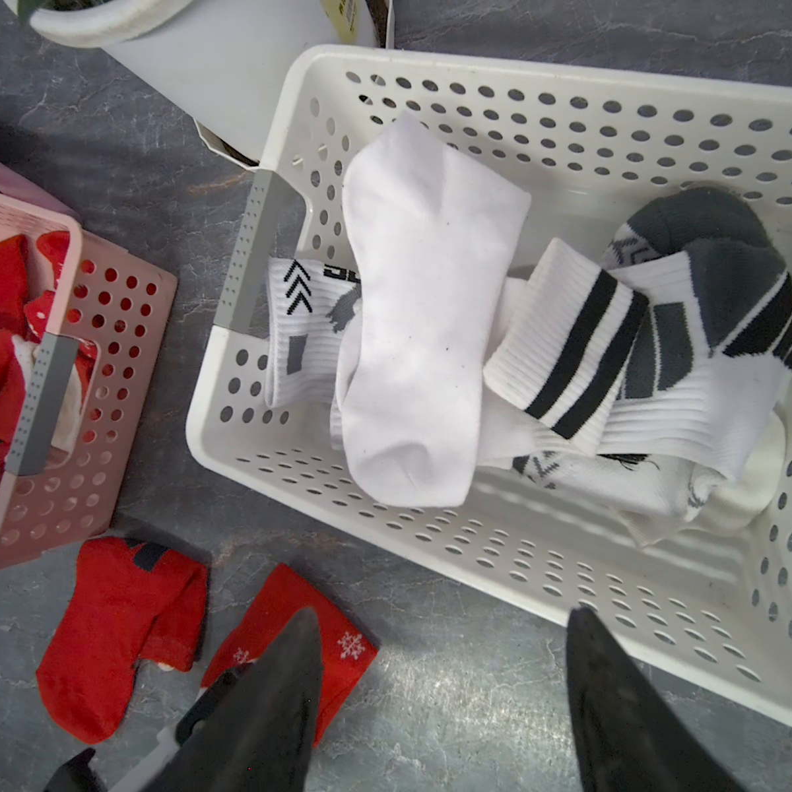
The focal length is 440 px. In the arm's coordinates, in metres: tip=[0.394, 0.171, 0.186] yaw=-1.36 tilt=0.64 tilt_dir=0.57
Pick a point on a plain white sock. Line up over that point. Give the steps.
Plain white sock: pixel (420, 309)
Going straight down, the gripper lands at: (515, 521)
Offset right in the picture ~ -0.038 m
Offset up in the picture ~ 0.100 m
Picture right, in the arm's axes = (cos(yaw), sin(yaw)) = (cos(-1.36), sin(-1.36)) = (0.209, -0.978)
Picture up, in the arm's axes = (-sin(yaw), cos(yaw)) = (0.978, 0.209)
Move = offset right * picture right + offset up * picture up = -0.038 * (0.209, -0.978) + 0.100 * (0.978, 0.209) = (0.090, 0.058) m
Goal = tip + move = (0.394, 0.171) + (0.090, 0.058) = (0.484, 0.229) m
Distance to move = sqrt(0.090**2 + 0.058**2) = 0.107 m
Lined up to begin with (within 0.02 m)? 0.107 >= 0.02, so no
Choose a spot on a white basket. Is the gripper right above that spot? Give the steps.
White basket: pixel (626, 88)
Going straight down, the gripper lands at: (515, 521)
Offset right in the picture ~ 0.056 m
Offset up in the picture ~ 0.176 m
Picture right, in the arm's axes = (cos(yaw), sin(yaw)) = (cos(-1.36), sin(-1.36)) = (0.209, -0.978)
Picture up, in the arm's axes = (-sin(yaw), cos(yaw)) = (0.978, 0.209)
Move = offset right * picture right + offset up * picture up = 0.056 * (0.209, -0.978) + 0.176 * (0.978, 0.209) = (0.184, -0.018) m
Goal = tip + move = (0.394, 0.171) + (0.184, -0.018) = (0.578, 0.153) m
Distance to move = sqrt(0.184**2 + (-0.018)**2) = 0.185 m
Lined up (within 0.02 m)? 0.185 >= 0.02, so no
